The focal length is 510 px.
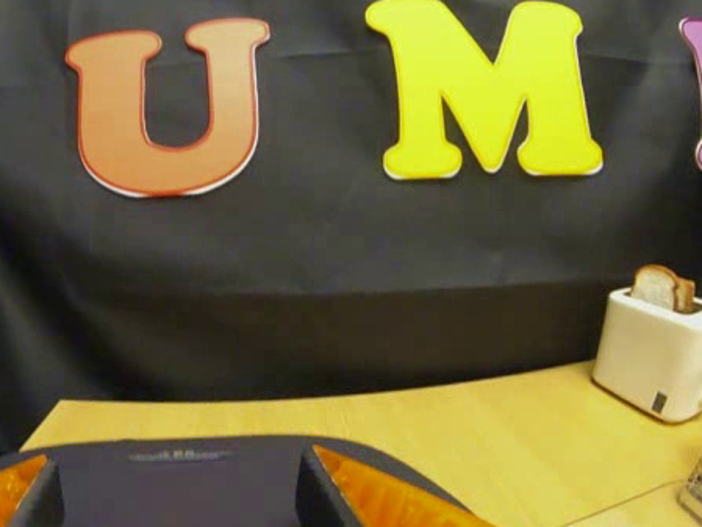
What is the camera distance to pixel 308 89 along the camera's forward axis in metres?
0.645

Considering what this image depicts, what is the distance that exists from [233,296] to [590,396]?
0.552 metres

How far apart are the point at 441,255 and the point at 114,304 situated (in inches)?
18.36

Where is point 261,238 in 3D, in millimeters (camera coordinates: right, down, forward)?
(-118, -38, 655)

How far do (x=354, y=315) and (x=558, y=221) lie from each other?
0.339 m

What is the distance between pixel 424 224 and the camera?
2.226 feet

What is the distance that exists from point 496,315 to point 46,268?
66.9 centimetres

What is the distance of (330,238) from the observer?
66.6 centimetres

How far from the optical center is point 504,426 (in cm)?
59.8

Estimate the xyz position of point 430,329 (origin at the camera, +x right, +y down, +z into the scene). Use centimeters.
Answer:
(11.9, 10.5, 70.9)

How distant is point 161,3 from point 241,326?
0.564 m

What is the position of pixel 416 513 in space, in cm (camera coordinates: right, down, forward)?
(2.1, 6.8, 10.8)

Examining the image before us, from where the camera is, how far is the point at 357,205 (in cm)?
66.6

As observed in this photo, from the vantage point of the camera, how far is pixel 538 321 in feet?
2.403

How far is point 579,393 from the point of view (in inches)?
26.24

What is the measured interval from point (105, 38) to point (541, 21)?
2.163 ft

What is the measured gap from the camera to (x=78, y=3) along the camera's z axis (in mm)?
614

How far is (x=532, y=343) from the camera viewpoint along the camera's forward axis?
744mm
